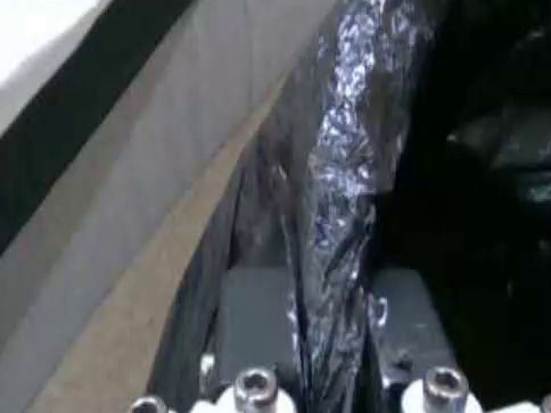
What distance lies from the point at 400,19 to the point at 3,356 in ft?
1.541

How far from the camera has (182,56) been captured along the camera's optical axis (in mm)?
605

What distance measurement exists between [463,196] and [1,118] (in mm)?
290

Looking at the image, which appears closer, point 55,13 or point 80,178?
point 55,13

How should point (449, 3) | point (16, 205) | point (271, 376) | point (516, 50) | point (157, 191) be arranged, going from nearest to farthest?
1. point (271, 376)
2. point (449, 3)
3. point (516, 50)
4. point (16, 205)
5. point (157, 191)

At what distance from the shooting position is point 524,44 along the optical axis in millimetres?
169

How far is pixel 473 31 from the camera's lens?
159 millimetres

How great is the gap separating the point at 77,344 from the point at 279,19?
0.403 m

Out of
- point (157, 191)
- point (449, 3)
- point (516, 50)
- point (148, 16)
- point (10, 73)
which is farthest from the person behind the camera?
point (157, 191)

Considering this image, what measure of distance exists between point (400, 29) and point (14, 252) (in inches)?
16.58

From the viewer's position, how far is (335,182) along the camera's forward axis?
11.5 cm

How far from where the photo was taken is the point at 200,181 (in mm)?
708

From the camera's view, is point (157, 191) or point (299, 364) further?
point (157, 191)

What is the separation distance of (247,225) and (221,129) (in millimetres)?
587

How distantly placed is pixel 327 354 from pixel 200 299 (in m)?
0.049

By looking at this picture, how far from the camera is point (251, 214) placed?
0.463 feet

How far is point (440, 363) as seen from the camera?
9.9cm

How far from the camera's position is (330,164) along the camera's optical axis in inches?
4.60

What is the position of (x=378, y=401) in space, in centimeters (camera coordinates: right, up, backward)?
(1.8, -2.6, -9.8)

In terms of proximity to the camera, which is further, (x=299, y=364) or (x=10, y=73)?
(x=10, y=73)

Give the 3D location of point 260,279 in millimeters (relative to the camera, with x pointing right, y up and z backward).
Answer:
(-3, -12, -117)

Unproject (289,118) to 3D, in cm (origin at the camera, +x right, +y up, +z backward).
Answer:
(0.3, 1.6, -13.8)

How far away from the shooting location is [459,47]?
16.0 centimetres
